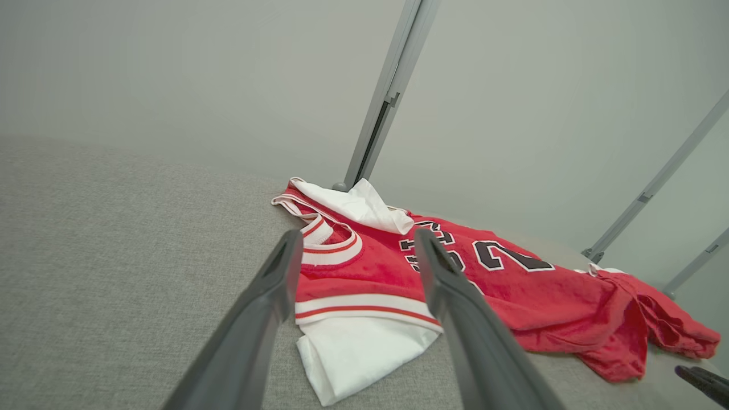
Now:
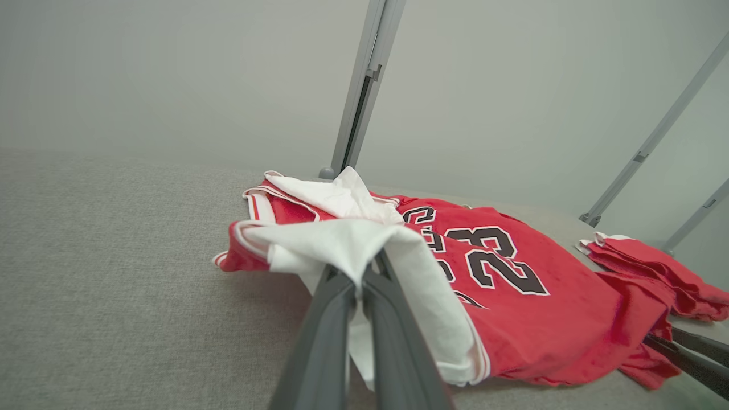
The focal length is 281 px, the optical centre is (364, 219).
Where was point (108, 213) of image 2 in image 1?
[154, 202]
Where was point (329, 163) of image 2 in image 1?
[342, 178]
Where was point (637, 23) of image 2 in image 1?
[643, 70]
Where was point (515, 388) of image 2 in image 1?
hidden
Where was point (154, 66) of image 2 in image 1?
[194, 77]
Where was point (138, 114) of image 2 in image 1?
[173, 118]
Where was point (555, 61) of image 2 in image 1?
[563, 101]
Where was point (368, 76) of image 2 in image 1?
[386, 102]
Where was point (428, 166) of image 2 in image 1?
[436, 189]
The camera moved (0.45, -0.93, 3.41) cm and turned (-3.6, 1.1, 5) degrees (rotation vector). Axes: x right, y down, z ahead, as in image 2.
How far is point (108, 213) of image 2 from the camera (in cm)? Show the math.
Same point in image 1: (154, 202)
Lens distortion: too large to triangulate
Depth ≈ 22.9 cm
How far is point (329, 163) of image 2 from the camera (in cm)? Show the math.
Same point in image 1: (342, 178)
Lens distortion: small
Without the rotation = (342, 178) rotated by (3.6, -1.1, -5) degrees = (332, 162)
Parallax in x = 332 − 329 = 3 px, too small to triangulate
Depth ≈ 72.6 cm
